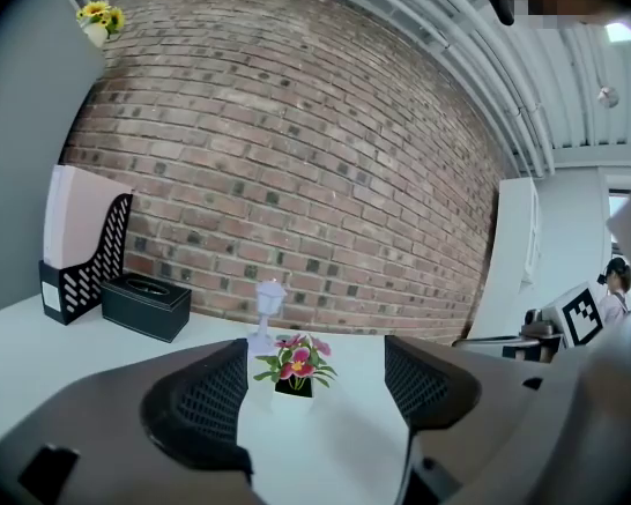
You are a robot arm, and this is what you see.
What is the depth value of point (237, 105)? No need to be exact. 438 mm.
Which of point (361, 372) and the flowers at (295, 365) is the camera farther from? Point (361, 372).
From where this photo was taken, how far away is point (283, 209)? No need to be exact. 533 mm.
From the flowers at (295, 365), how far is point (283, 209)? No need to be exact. 433 mm.
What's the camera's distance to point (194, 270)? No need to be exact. 472 mm.
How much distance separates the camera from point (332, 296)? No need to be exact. 625 mm.
